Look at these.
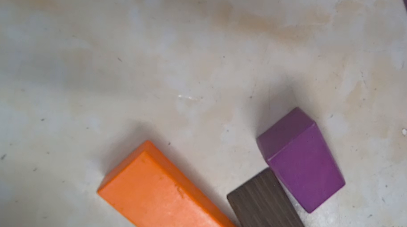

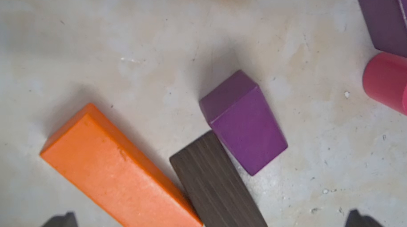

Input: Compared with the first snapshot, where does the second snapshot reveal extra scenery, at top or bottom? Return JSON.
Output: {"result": "bottom"}
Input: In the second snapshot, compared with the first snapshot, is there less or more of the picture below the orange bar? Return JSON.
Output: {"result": "more"}
